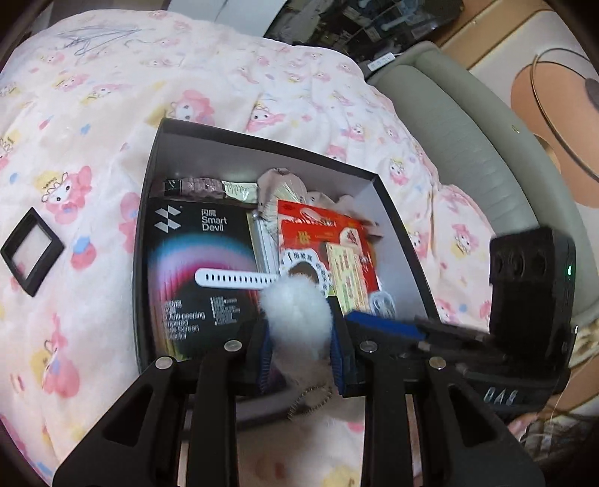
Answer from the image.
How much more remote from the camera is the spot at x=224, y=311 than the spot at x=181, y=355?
roughly 1.4 in
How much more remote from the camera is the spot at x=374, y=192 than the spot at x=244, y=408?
roughly 7.2 in
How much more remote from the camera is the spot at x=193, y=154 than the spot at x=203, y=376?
roughly 5.4 in
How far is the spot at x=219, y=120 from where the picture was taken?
roughly 11.3 in
